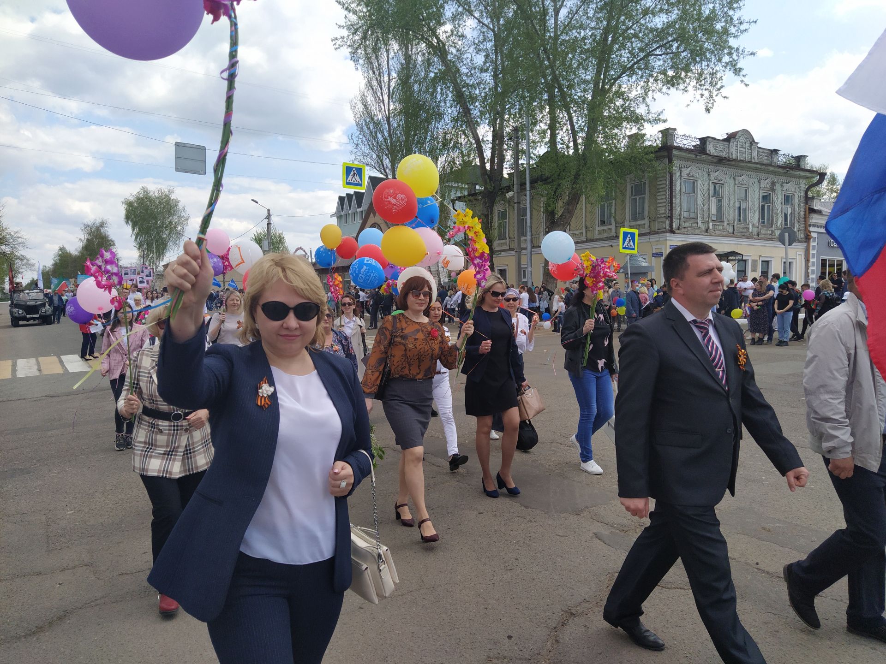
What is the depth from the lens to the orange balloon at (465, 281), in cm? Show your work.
Edge pixels: (468, 268), (468, 295)
Real span parallel to the image plane: about 29.6 cm
Span in the image = 295 - 268 = 27 px
Focal length: about 590 px
Distance from the camera = focal length * real span / span in the image = 590 * 29.6 / 27 = 646.8 cm
